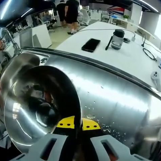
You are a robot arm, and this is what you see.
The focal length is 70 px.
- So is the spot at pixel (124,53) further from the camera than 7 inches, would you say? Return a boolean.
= true
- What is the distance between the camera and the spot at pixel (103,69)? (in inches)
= 9.6
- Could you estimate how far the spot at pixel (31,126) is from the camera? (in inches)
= 5.1
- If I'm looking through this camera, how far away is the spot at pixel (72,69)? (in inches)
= 9.8
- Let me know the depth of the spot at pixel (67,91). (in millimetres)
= 138
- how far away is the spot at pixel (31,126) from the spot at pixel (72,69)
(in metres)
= 0.227
